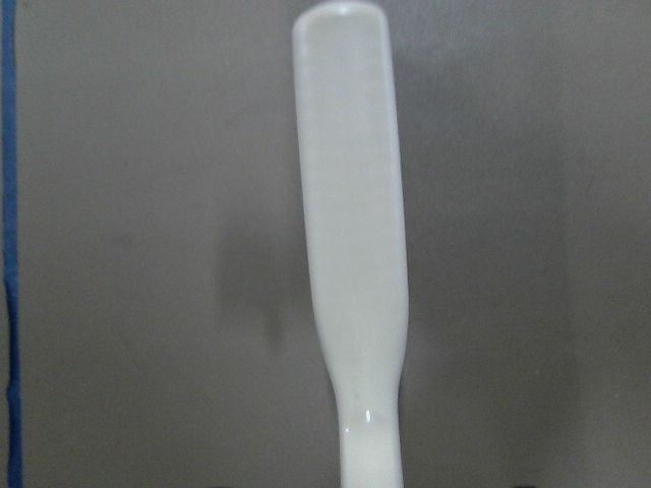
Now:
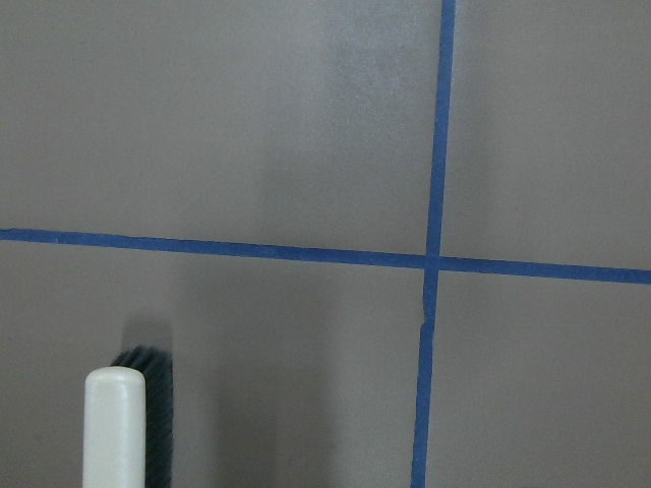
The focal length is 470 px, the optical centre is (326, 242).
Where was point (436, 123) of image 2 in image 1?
out of view
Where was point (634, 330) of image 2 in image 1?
out of view
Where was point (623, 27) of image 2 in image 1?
out of view
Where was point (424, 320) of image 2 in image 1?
out of view
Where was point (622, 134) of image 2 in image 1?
out of view
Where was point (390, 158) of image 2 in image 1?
out of view
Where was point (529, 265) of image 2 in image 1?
out of view
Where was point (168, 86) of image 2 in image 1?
out of view
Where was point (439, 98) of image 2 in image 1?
out of view
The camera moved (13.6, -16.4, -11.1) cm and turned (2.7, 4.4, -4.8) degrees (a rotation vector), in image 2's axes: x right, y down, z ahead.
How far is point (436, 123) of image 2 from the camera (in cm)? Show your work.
In image 1: out of view, so can't triangulate
Estimated depth ≈ 34.4 cm
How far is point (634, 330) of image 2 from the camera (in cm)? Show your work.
In image 1: out of view, so can't triangulate
Estimated depth ≈ 33.0 cm
